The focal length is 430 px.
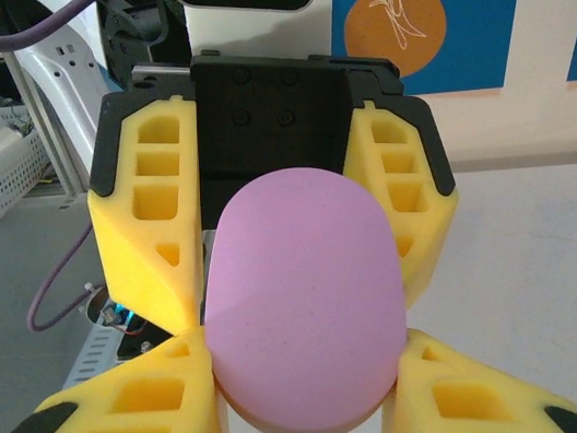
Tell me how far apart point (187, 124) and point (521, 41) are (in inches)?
28.67

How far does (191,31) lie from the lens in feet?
0.488

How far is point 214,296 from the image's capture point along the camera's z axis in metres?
0.082

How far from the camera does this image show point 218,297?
3.23 inches

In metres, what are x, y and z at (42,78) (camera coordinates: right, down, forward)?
(-0.238, -0.134, 0.413)

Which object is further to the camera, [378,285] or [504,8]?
[504,8]

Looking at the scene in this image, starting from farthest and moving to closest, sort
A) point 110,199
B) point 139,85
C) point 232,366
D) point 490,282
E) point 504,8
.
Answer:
point 504,8
point 490,282
point 139,85
point 110,199
point 232,366

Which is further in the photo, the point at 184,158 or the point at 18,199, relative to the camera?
the point at 18,199

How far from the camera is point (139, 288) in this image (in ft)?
0.325

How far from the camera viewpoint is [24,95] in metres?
0.706

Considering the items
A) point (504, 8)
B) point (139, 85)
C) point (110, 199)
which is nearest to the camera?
point (110, 199)

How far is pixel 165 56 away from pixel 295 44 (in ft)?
0.398

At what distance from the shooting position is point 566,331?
45.2 cm

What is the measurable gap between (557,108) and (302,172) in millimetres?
811

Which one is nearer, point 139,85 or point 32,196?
point 139,85

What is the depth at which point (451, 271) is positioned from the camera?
1.790 ft

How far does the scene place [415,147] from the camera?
122 mm

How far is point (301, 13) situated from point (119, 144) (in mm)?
81

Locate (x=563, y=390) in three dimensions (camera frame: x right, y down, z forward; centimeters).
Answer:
(26.0, 16.5, 40.0)

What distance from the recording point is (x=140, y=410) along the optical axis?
6.9cm

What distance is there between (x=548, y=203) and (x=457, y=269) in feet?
0.725

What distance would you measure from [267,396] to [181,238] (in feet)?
0.132

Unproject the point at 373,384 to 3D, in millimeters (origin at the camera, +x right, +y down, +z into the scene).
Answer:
(15, 29, 76)
